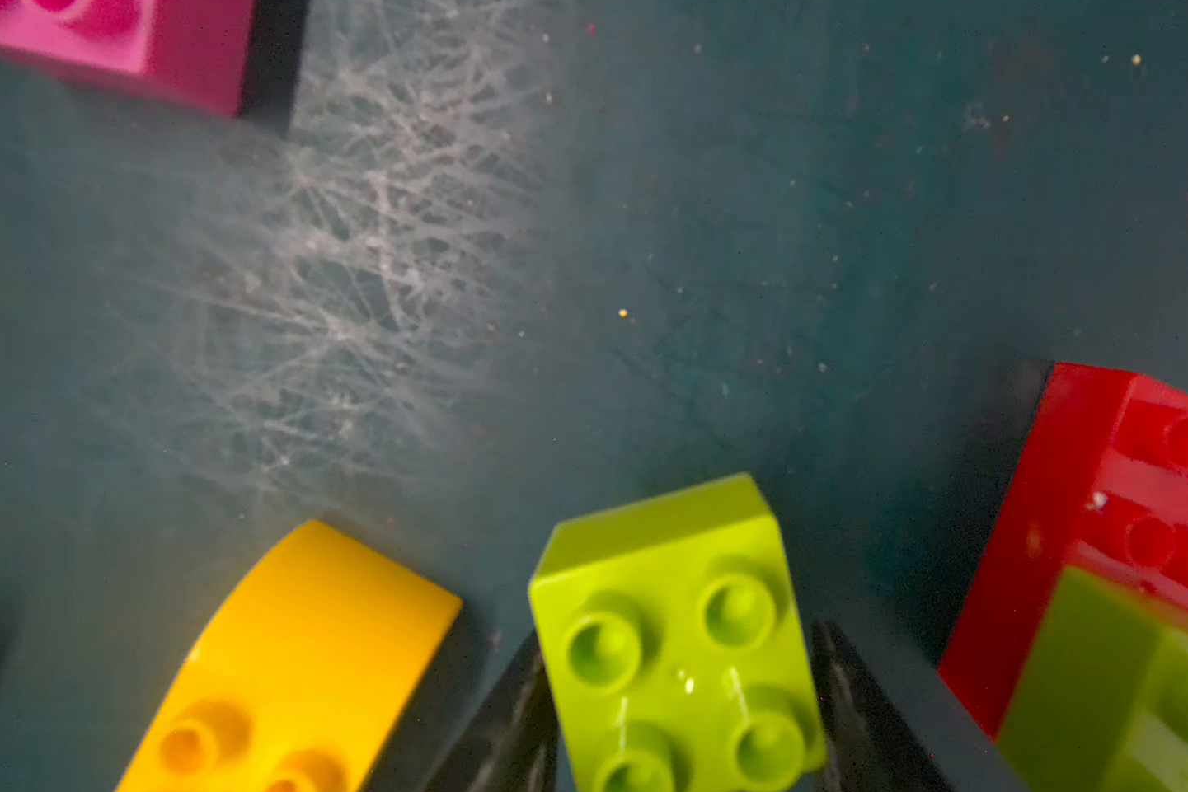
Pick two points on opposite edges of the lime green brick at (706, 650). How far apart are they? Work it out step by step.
Actual size ~ 3.3 cm
Edge pixels: (554, 690), (801, 626)
Size in the image = sqrt((801 - 554)**2 + (690 - 626)**2) = 255 px
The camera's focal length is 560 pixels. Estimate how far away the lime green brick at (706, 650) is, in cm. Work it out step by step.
Distance = focal length * actual size / size in the image = 560 * 3.3 / 255 = 7.2 cm
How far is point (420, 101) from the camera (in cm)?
10.2
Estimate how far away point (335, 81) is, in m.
0.101
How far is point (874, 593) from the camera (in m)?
0.112
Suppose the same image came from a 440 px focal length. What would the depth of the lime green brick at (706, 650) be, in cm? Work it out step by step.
Distance = focal length * actual size / size in the image = 440 * 3.3 / 255 = 5.7 cm
